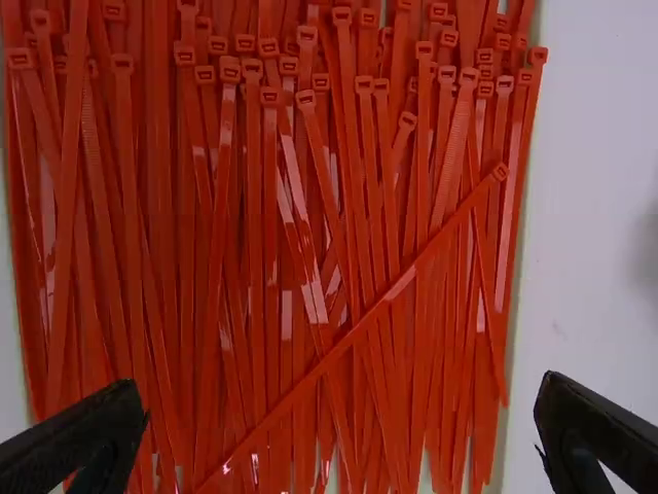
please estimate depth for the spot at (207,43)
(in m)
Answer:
Approximately 0.181 meters
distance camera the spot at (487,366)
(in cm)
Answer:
Approximately 24.7 centimeters
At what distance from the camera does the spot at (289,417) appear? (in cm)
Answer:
Approximately 21.9 centimeters
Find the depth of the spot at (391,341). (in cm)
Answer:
Approximately 22.6 centimeters
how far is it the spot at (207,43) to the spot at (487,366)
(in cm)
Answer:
Approximately 23.4 centimeters
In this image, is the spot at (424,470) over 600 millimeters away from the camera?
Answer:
No
